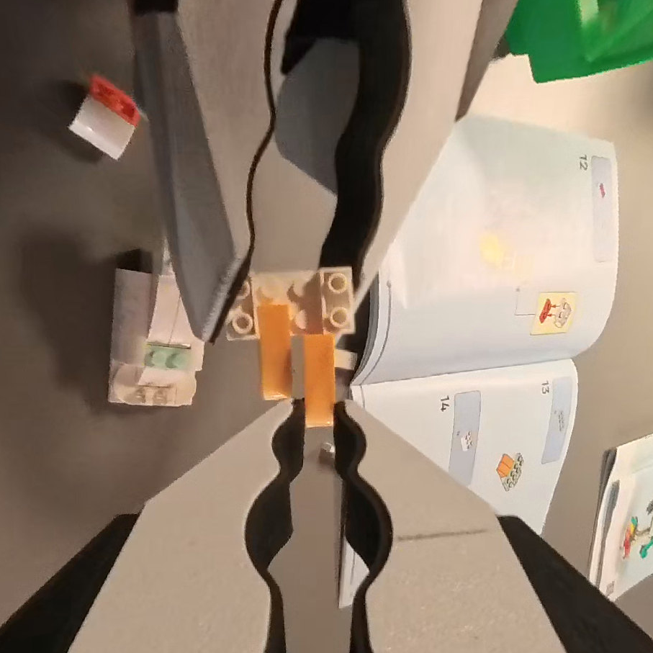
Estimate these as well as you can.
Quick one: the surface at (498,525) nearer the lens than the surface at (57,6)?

yes

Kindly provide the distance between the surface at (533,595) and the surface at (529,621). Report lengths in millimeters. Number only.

5

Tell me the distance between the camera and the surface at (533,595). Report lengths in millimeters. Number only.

74

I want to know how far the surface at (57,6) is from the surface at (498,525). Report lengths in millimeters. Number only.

199

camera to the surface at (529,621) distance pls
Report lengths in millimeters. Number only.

69

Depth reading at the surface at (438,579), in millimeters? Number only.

77

